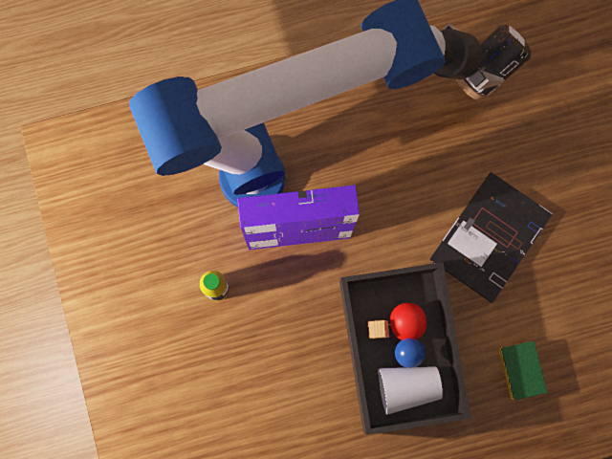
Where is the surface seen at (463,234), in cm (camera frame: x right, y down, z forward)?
(31.8, 1.1, 175.9)

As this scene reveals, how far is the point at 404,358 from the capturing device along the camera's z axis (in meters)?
1.641

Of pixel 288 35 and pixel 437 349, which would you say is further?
pixel 288 35

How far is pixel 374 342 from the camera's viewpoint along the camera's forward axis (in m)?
1.730

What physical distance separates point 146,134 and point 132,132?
0.572 meters

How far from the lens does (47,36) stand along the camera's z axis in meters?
2.647

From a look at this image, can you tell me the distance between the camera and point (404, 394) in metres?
1.633

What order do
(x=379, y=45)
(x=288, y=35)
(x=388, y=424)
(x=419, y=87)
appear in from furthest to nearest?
(x=288, y=35) > (x=419, y=87) > (x=388, y=424) > (x=379, y=45)

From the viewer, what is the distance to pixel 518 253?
175.4 centimetres

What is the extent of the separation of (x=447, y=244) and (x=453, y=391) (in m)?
0.292

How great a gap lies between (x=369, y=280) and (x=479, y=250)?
0.233 meters

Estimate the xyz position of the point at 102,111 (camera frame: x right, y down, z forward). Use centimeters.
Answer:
(-42.1, -24.5, 180.5)

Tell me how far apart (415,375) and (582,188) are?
0.530 m

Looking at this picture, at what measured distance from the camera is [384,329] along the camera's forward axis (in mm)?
1666

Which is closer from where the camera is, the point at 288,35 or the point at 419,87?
the point at 419,87

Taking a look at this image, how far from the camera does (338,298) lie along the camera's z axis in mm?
1747

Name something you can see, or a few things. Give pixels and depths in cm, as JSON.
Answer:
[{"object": "cube", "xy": [379, 329], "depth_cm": 166.8}, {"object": "bottle", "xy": [214, 285], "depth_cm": 161.6}]

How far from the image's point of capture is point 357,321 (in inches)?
68.37
